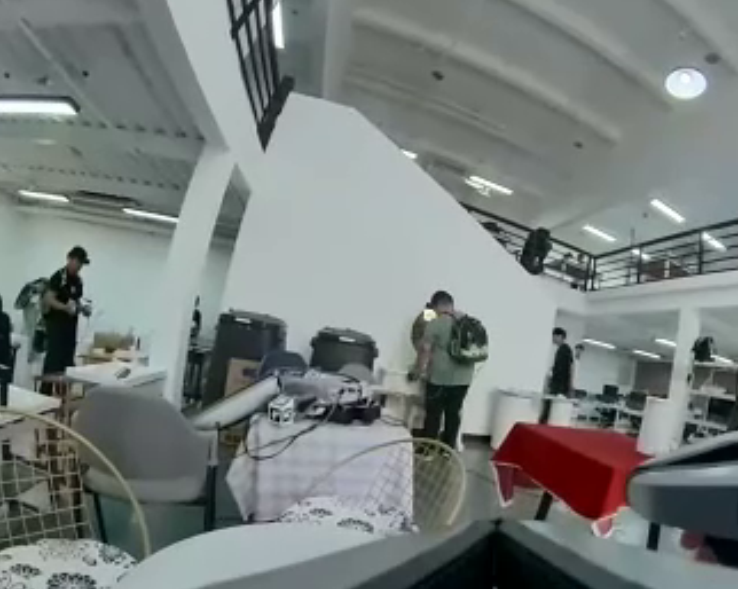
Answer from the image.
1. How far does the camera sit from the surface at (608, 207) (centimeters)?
632.1 cm
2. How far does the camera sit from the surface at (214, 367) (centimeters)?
296.4 cm
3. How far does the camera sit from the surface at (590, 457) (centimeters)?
89.7 cm
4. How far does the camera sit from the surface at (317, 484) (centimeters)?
124.1 cm
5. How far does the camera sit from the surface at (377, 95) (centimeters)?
683.2 cm
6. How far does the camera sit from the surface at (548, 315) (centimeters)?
410.2 cm
